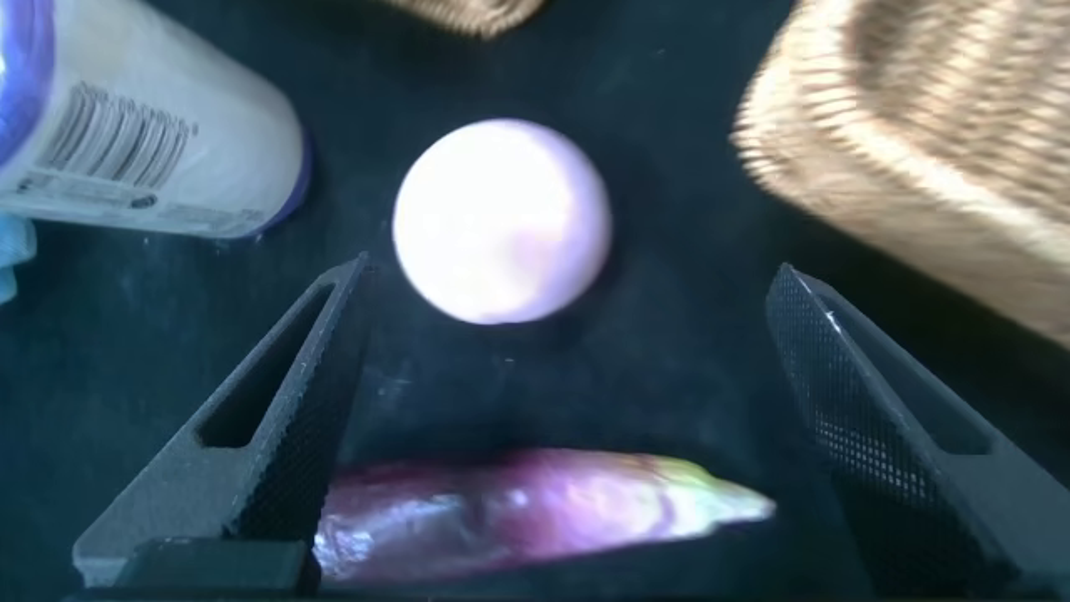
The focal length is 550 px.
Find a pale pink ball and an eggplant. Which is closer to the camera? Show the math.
Pale pink ball: at (504, 223), depth ≈ 16.0 cm
Eggplant: at (422, 520), depth ≈ 18.0 cm
Comparison: 16.0 < 18.0
Answer: pale pink ball
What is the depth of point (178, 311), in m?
0.228
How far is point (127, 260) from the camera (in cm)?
22.9
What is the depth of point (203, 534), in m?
0.065
